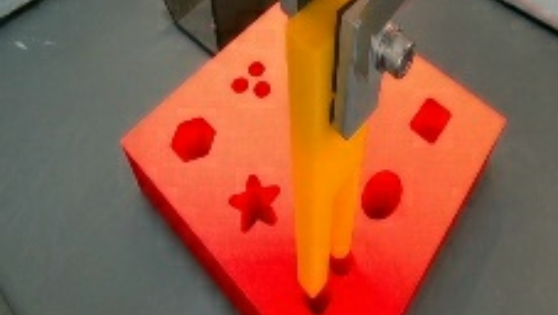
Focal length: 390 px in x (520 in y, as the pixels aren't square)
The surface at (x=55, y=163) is 0.0 centimeters above the tabletop.
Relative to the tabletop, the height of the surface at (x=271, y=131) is 5.0 centimeters.
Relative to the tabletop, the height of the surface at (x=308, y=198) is 14.8 centimeters.
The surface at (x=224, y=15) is 4.4 centimeters above the tabletop.
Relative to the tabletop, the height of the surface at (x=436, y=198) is 4.9 centimeters.
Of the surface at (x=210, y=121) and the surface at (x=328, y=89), the surface at (x=328, y=89) is higher.
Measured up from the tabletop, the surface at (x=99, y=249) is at 0.0 centimeters.
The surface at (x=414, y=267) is 4.9 centimeters above the tabletop.
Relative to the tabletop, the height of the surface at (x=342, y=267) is 4.4 centimeters.
